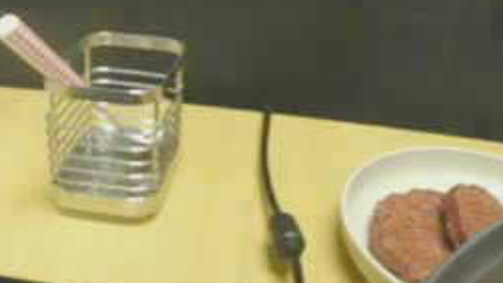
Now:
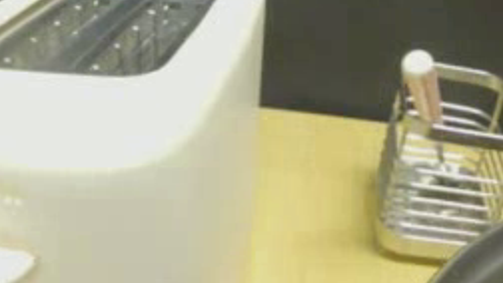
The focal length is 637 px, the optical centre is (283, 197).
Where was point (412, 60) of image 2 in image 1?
[8, 27]
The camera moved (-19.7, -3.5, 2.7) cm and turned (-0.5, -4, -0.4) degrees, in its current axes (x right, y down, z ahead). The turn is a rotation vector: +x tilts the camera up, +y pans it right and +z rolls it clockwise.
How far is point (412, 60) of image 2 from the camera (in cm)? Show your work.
In image 1: (8, 27)
Lens distortion: too large to triangulate
Estimated depth ≈ 31.0 cm
